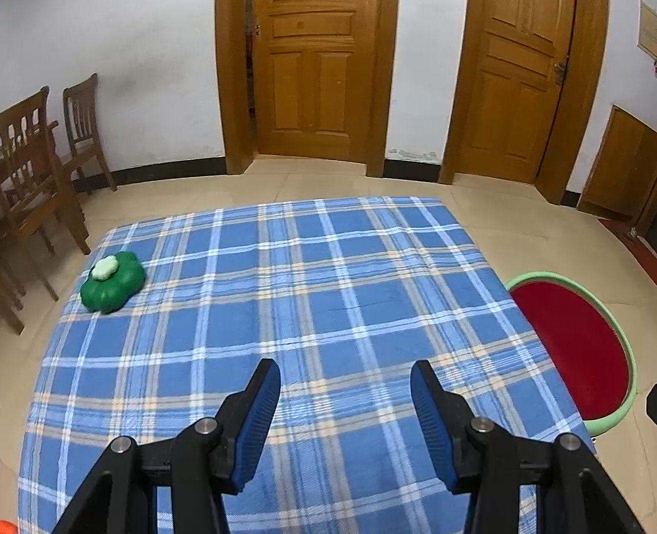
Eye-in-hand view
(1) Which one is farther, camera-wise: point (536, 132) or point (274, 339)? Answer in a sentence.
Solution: Point (536, 132) is further away.
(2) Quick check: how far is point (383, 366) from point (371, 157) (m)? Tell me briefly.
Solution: Best guess: 1.67 meters.
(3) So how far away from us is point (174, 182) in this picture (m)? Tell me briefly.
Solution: 1.84 meters from the camera.
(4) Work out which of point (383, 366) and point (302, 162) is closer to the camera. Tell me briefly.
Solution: Point (383, 366).
